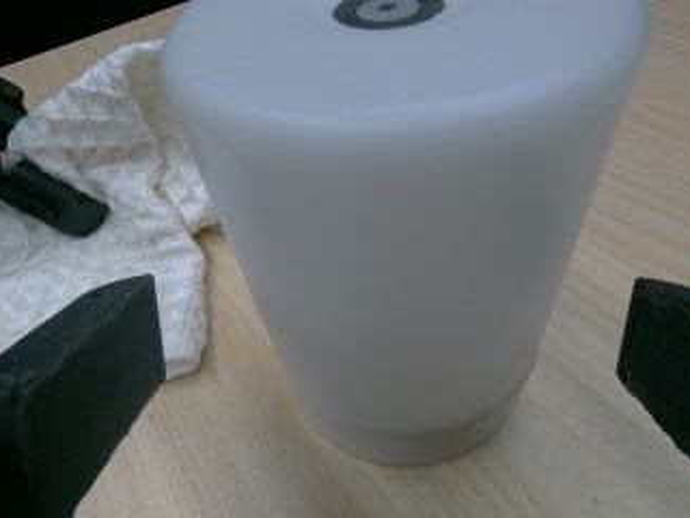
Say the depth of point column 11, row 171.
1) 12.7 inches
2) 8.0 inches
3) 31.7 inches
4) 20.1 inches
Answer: 2
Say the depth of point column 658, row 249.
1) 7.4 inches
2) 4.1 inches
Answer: 1
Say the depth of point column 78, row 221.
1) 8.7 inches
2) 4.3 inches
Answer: 1
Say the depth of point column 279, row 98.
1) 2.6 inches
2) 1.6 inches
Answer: 1
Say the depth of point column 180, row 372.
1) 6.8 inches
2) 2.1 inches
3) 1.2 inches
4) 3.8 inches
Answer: 1
